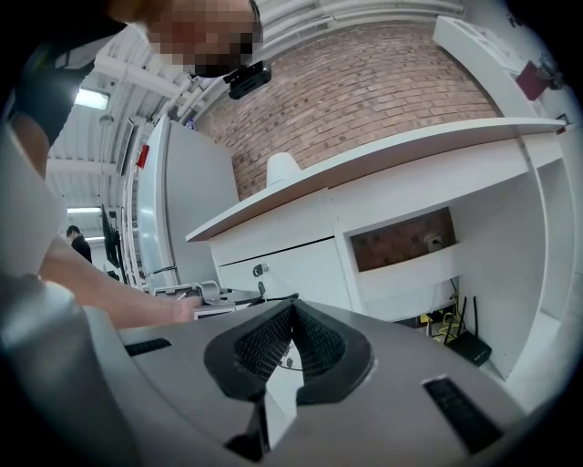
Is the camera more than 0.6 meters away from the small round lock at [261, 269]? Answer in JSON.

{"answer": false}

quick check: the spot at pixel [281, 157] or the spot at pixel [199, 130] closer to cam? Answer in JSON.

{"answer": "spot at pixel [281, 157]"}

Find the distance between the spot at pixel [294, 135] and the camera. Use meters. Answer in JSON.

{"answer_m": 0.784}

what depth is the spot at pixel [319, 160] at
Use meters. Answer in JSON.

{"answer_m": 0.737}

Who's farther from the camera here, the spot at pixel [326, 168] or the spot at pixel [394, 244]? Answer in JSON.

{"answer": "spot at pixel [394, 244]"}

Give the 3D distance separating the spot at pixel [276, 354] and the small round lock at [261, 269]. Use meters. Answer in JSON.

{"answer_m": 0.197}

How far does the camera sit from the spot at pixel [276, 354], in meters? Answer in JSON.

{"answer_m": 0.075}

